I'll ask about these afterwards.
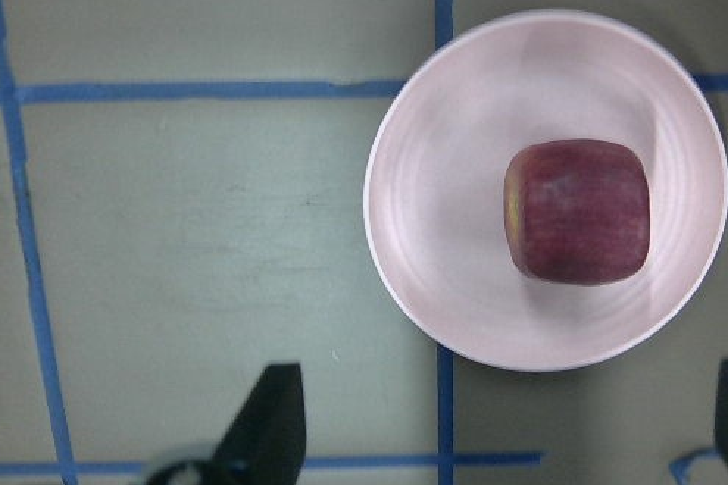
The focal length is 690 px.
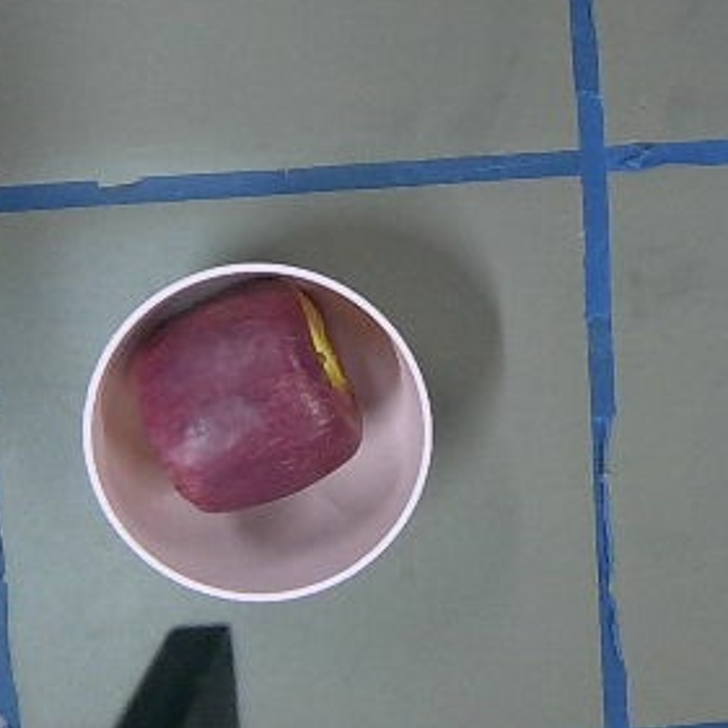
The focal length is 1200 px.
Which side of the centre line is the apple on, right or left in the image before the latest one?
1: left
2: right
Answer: 2
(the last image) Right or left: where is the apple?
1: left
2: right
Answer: 1
